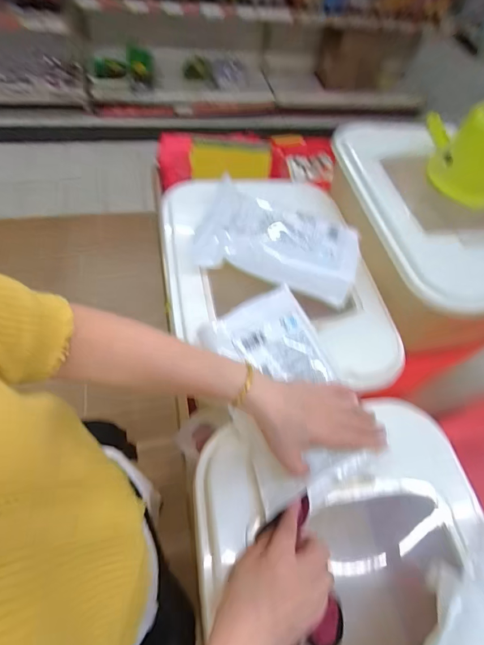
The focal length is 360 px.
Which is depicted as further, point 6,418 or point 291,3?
point 291,3

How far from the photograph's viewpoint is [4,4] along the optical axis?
73.25 inches

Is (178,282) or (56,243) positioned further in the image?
(56,243)

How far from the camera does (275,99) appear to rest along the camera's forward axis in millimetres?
2223

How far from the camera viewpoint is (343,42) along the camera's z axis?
6.004 ft

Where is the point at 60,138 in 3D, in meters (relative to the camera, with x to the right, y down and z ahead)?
(-1.089, -1.106, 2.118)

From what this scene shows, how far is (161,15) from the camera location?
6.597 ft

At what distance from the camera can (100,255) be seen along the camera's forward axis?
1.786 meters

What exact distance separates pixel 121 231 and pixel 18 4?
140.0 centimetres

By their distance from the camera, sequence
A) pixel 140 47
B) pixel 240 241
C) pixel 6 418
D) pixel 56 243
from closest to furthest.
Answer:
1. pixel 6 418
2. pixel 240 241
3. pixel 56 243
4. pixel 140 47

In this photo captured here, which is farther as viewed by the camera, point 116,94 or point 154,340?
point 116,94

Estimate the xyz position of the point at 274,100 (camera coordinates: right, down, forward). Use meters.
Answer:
(0.203, -1.386, 2.229)

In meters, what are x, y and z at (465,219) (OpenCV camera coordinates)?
(0.401, -0.185, 0.650)

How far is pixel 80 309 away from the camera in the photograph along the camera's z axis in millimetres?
373

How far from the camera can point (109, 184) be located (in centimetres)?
209.0

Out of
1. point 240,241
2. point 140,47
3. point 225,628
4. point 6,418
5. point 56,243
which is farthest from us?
point 140,47

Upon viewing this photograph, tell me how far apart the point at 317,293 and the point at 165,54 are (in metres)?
2.402

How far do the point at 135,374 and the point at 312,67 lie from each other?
254.0cm

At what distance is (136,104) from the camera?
7.441ft

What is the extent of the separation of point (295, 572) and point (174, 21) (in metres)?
2.626

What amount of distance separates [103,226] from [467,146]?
5.309 feet

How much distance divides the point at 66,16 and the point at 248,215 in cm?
231.5

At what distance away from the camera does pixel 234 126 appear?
2.429 m
